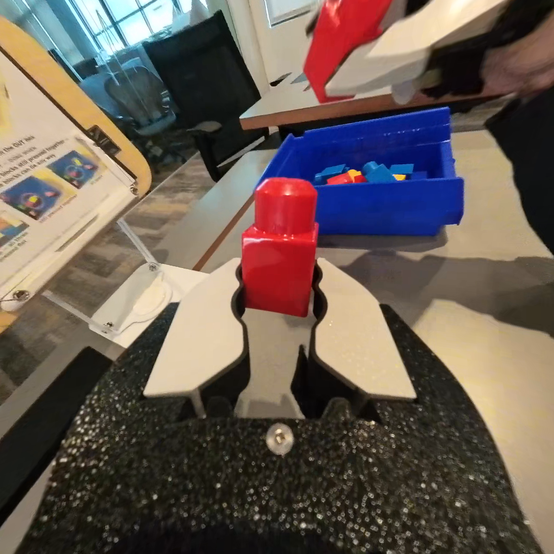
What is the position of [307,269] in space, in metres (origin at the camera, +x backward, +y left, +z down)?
(-0.099, -0.013, -0.003)

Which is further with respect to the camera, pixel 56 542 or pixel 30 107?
pixel 30 107

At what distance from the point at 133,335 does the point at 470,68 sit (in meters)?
0.490

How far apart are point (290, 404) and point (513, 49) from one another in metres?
0.332

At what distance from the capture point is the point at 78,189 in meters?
0.304

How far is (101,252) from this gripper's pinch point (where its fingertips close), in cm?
243.6

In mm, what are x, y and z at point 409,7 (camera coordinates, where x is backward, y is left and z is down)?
(-160, -91, -186)

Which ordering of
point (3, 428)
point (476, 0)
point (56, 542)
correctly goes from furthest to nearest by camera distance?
point (3, 428), point (476, 0), point (56, 542)

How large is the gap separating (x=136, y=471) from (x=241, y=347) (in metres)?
0.037

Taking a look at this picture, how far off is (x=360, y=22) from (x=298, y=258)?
144mm

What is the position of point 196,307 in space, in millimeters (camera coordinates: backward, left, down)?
(-91, 31, 12)

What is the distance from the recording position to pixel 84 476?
0.047m

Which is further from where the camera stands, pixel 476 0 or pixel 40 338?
pixel 40 338

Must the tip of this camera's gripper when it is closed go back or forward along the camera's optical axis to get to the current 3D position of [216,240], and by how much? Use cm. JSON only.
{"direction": "forward", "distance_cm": 35.5}

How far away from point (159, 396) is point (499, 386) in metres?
0.300

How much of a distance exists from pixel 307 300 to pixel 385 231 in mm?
321

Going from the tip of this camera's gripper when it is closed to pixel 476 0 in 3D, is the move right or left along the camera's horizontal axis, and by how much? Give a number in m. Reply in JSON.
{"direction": "right", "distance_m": 0.098}

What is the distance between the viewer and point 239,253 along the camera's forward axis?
0.451 metres

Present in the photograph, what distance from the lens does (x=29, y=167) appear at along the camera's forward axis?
270 mm

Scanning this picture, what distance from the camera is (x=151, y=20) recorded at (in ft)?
12.016

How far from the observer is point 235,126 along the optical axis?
1.290 metres

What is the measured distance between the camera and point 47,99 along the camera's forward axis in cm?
29.2

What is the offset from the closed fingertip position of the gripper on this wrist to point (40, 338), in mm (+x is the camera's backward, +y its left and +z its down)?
(-1369, 1541, 410)

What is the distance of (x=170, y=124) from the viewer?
274.7cm

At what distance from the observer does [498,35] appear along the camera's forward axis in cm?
11.8

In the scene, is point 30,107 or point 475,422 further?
point 30,107

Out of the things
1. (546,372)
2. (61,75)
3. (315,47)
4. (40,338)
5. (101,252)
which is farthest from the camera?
(101,252)
